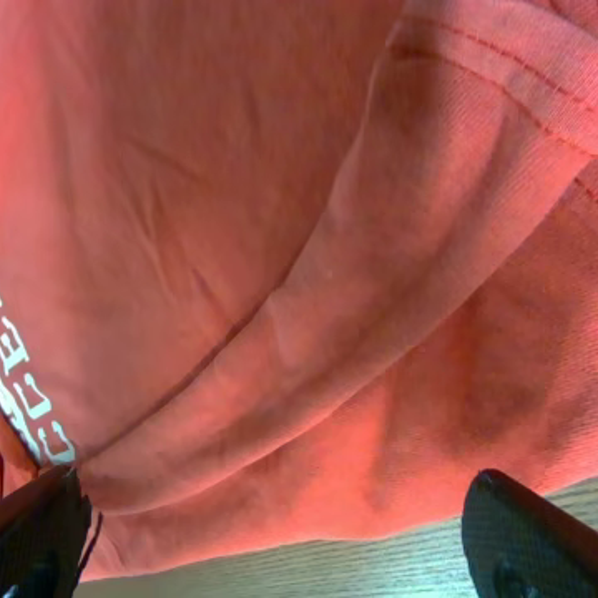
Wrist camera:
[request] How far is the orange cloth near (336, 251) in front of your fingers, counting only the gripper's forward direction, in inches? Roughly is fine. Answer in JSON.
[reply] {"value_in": 3}
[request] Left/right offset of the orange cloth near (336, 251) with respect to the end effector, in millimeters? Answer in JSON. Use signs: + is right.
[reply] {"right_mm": 17}
